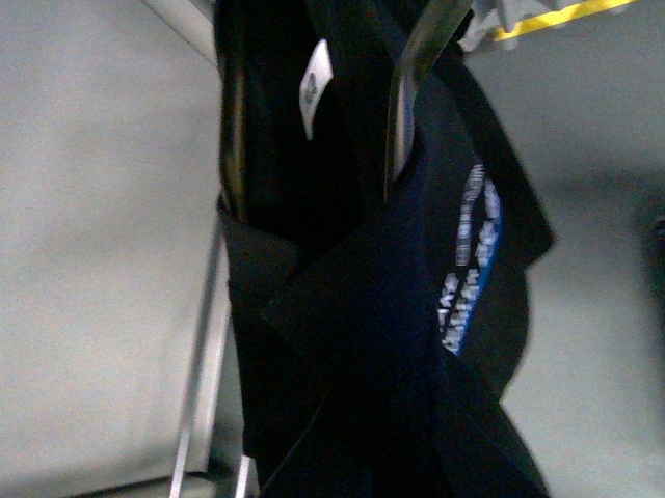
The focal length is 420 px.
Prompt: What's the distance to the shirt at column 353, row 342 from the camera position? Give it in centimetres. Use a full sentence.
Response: Seen from the camera, the shirt at column 353, row 342 lies at a depth of 6.5 centimeters.

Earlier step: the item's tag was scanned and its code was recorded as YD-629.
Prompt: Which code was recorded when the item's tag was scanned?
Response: The recorded code was YD-629.

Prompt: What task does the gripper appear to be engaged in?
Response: Handling a dark garment

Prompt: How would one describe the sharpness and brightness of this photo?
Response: Blurry and rather dim

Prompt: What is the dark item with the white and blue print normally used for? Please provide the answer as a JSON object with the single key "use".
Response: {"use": "being worn as clothing"}

